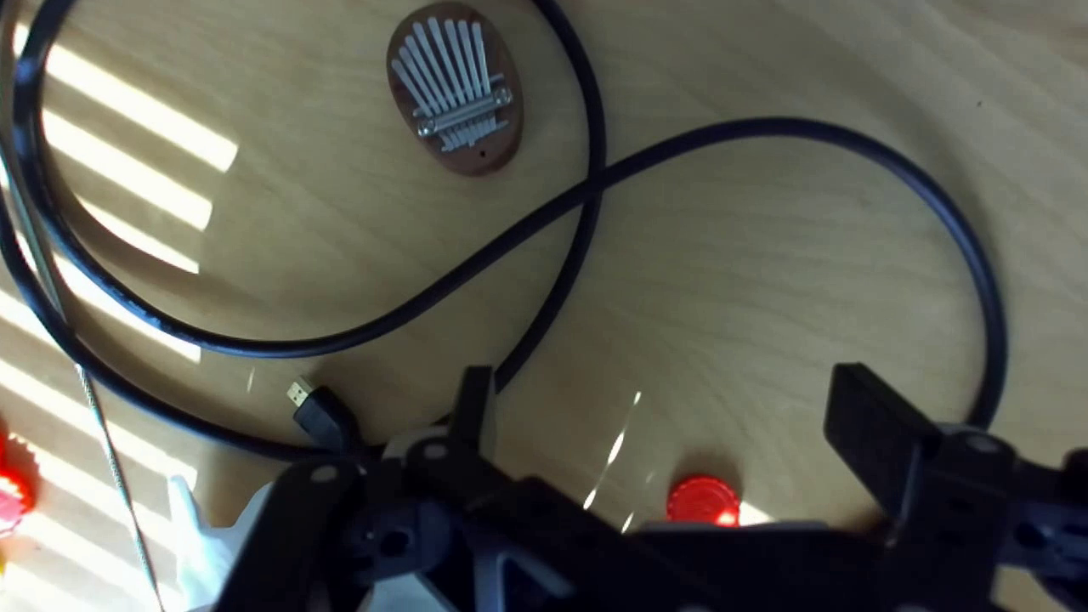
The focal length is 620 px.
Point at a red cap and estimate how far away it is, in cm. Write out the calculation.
Position in the image: (704, 502)
Endpoints: (669, 496), (738, 503)
Apparent size = √((738 − 669)² + (503 − 496)²) = 69 px
Physical size ≈ 2.9 cm
Depth = focal length × physical size ÷ apparent size = 620 × 2.9 ÷ 69 = 26.1 cm
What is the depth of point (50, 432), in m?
0.287
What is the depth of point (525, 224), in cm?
25.1
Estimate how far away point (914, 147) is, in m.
0.258
